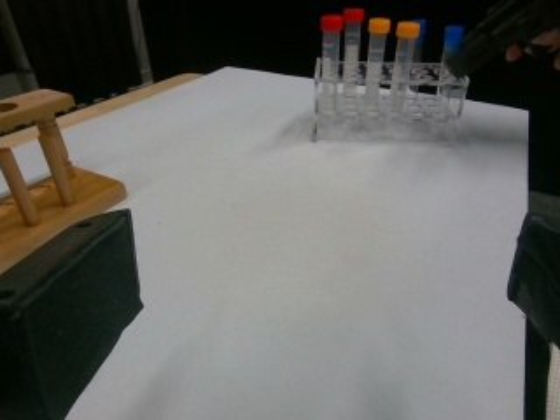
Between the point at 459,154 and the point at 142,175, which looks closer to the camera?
the point at 142,175

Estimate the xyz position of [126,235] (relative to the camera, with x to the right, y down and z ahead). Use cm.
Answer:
(-3.3, 0.6, 8.4)

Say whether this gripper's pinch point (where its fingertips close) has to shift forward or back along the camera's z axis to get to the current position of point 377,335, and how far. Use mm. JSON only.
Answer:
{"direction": "forward", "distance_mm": 97}

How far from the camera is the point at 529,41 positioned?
336mm

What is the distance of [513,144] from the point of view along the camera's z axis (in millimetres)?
421

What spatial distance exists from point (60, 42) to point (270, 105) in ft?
6.92

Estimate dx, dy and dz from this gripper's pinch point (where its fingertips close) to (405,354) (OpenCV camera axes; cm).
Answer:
(5.5, 6.9, 8.7)

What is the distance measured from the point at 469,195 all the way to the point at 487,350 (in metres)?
0.17

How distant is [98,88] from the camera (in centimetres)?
239.4

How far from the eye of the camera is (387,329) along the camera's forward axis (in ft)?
0.70

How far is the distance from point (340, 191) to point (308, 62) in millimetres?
989

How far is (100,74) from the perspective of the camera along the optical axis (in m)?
2.37

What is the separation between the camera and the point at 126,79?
255.5cm

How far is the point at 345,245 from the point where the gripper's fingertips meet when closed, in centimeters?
16.7

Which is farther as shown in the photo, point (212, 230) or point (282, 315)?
point (212, 230)

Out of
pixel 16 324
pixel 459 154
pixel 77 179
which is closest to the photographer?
pixel 16 324

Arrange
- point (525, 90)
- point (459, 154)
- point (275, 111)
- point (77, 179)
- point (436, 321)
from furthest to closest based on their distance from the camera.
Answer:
point (525, 90) → point (275, 111) → point (459, 154) → point (77, 179) → point (436, 321)

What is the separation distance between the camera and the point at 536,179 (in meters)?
1.19

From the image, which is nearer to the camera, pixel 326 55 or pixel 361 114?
pixel 326 55

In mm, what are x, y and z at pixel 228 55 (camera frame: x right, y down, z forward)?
(-193, -581, 1427)

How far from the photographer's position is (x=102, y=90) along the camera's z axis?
241.3 cm

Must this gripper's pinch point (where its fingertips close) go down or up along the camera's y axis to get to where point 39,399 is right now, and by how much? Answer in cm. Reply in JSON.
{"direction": "down", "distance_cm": 2.2}

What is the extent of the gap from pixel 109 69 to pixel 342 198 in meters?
2.52

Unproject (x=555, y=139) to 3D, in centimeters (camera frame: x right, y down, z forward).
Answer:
(80.5, -20.7, 108.6)

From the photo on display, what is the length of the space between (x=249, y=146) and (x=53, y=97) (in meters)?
0.19

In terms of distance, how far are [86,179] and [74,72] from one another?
7.498ft

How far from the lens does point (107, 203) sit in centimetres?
31.7
